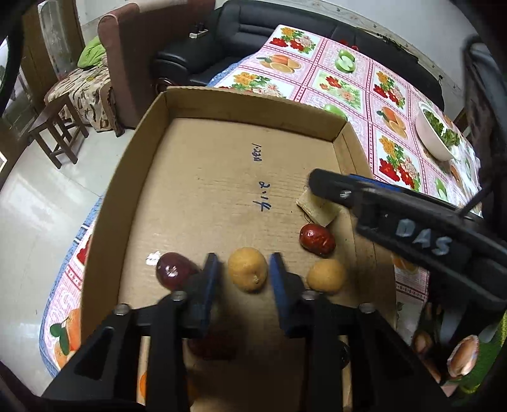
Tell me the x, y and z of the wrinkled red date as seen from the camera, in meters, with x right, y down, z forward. (0.054, 0.023, 0.134)
